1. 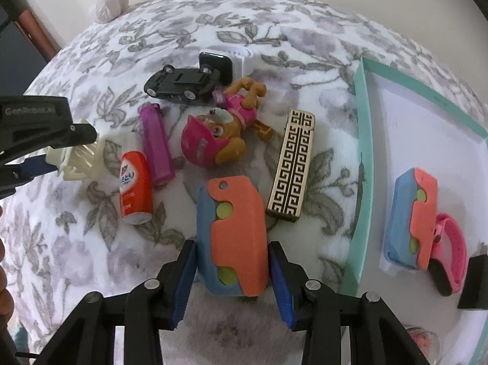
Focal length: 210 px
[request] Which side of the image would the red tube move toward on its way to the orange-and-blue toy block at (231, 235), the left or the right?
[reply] Right.
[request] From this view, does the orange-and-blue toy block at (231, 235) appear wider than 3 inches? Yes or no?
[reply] No.
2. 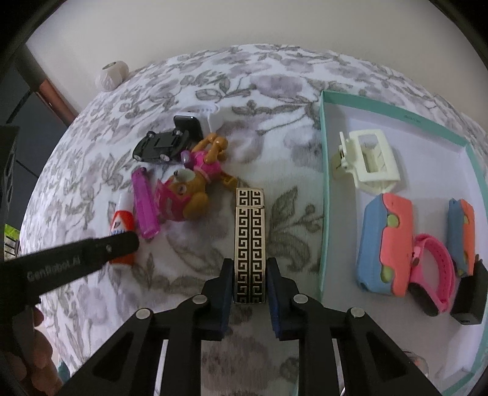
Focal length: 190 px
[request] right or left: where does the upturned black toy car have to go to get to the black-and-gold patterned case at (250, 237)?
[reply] Right.
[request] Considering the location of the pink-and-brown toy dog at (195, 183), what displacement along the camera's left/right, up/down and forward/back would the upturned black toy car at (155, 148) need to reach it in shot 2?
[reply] 2.0 inches right / 1.7 inches down / 1.1 inches back.
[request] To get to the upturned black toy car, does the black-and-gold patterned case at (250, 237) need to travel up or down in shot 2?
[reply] Up.
